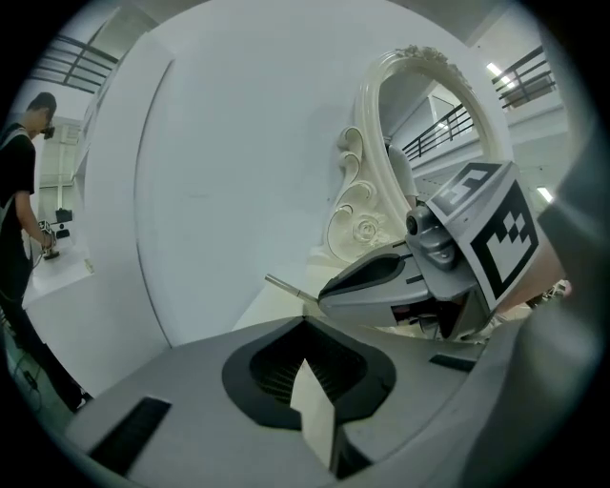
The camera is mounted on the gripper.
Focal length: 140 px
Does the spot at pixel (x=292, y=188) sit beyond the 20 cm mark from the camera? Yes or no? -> Yes
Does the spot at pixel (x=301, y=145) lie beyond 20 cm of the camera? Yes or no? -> Yes
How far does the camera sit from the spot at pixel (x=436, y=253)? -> 8.6 cm
